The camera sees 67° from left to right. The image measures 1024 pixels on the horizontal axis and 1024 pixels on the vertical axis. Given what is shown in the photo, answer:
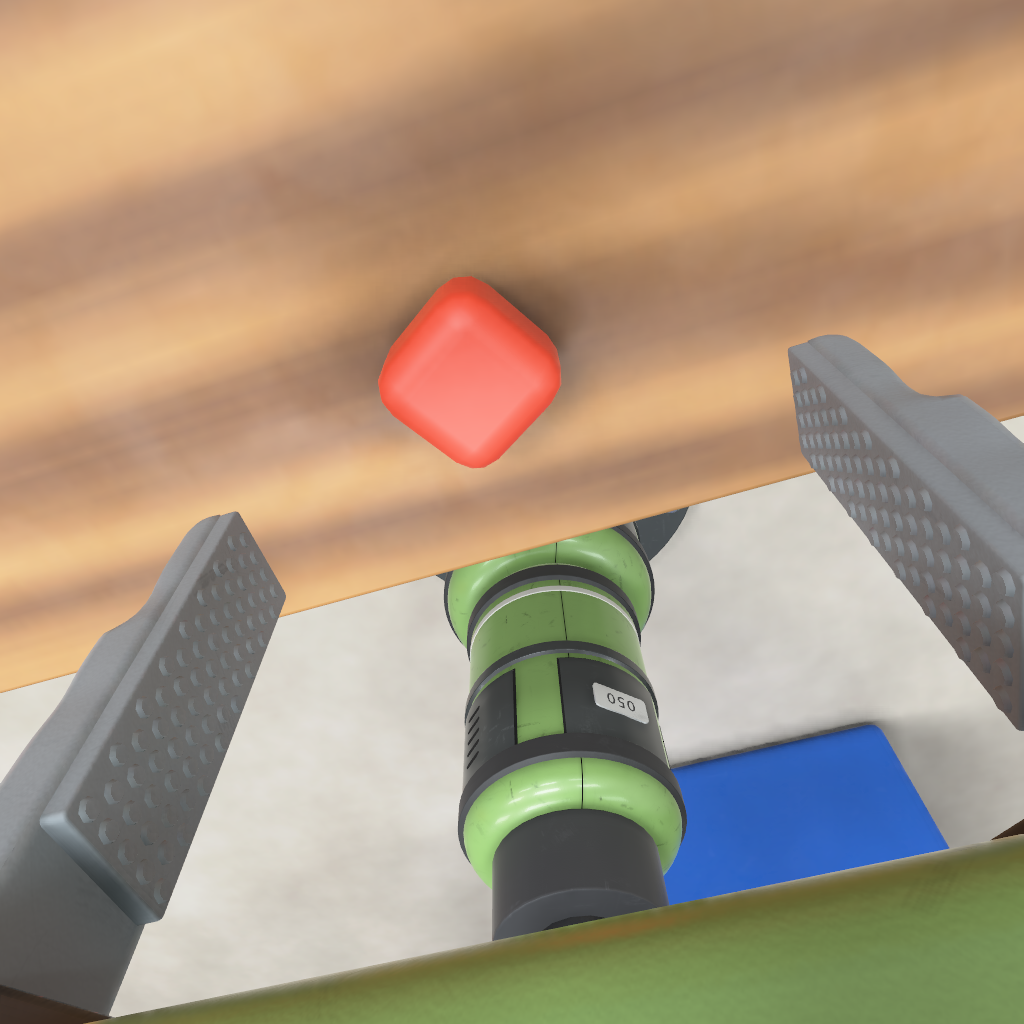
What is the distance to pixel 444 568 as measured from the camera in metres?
0.223

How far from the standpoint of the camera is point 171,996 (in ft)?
5.540

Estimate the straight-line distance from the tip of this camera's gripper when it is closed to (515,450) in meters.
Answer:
0.059

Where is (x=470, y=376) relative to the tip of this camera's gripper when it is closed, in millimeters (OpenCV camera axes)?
(-10, -23, 18)

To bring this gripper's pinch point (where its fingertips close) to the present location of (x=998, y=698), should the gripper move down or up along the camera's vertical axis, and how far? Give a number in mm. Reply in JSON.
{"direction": "down", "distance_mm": 26}

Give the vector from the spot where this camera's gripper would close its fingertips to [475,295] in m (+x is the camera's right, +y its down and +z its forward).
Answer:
(-0.008, -0.040, 0.016)

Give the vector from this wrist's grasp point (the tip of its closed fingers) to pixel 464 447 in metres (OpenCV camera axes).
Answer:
(-0.011, -0.009, 0.026)

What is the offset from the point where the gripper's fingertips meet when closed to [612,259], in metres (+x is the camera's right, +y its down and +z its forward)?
(0.023, -0.053, 0.033)

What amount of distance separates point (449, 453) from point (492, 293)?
0.037 m

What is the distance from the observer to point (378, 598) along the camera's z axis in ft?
3.761

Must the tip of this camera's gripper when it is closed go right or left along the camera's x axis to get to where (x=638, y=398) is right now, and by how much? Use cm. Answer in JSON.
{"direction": "right", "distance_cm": 3.2}

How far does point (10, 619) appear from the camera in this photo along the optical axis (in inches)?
9.03

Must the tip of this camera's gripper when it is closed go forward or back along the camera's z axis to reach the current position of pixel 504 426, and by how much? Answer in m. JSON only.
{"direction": "forward", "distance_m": 0.024}

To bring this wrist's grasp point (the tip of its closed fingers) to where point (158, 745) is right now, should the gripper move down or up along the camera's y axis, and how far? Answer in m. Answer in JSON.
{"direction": "down", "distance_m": 0.038}

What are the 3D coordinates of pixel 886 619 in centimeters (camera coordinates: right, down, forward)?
(57.6, 16.5, 118.5)

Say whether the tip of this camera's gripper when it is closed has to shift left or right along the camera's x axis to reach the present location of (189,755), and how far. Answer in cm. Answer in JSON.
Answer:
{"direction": "left", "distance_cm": 4.8}

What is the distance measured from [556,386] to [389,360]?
3.7cm

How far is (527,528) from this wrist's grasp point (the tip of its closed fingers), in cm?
7.1

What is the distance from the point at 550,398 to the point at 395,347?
3.7 cm

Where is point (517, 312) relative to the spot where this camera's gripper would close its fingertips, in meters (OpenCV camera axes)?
(0.001, -0.040, 0.028)
